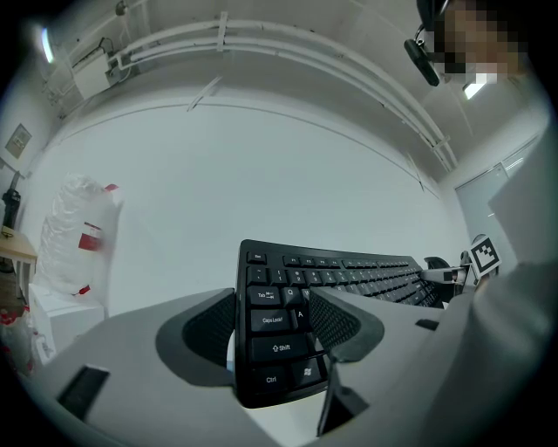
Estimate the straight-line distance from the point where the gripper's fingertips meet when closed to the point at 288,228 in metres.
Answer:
0.445

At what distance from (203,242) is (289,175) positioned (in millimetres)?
494

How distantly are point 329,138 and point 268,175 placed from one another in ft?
2.036

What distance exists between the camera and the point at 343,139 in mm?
887

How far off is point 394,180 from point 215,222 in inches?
54.84

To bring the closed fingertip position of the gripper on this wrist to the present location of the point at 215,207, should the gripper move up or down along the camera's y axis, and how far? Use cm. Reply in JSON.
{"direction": "up", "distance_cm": 11.9}

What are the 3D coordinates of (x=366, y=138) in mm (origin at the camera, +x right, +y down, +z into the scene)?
(875, -840, 1025)

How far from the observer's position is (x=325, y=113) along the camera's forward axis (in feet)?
3.389

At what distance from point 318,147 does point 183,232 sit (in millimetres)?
891

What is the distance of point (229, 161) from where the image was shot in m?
0.594

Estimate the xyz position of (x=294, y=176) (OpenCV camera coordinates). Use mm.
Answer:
(82, -236, 644)

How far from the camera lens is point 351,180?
29.27 inches

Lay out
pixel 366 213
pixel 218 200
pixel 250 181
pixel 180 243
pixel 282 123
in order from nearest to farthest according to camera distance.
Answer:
pixel 180 243 < pixel 218 200 < pixel 250 181 < pixel 366 213 < pixel 282 123

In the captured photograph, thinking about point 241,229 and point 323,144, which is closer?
point 241,229

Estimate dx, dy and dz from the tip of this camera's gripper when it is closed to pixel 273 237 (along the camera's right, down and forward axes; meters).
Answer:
(-0.027, 0.006, 0.417)

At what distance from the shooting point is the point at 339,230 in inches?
23.93

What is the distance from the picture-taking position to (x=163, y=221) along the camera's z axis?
44.6cm

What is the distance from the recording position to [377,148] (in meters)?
1.008

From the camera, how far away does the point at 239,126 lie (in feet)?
2.261

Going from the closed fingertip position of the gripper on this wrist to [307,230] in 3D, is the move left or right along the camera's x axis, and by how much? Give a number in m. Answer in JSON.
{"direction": "right", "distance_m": 0.120}

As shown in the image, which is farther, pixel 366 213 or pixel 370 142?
pixel 370 142

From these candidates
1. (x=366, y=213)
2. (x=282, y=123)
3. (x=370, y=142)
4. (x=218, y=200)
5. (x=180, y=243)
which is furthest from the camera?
(x=370, y=142)

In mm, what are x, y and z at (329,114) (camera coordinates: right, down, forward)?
(504, -1073, 1037)

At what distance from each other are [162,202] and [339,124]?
1453 mm

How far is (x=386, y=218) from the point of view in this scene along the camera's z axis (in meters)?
0.726

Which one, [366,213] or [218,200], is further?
[366,213]

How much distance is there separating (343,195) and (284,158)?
388mm
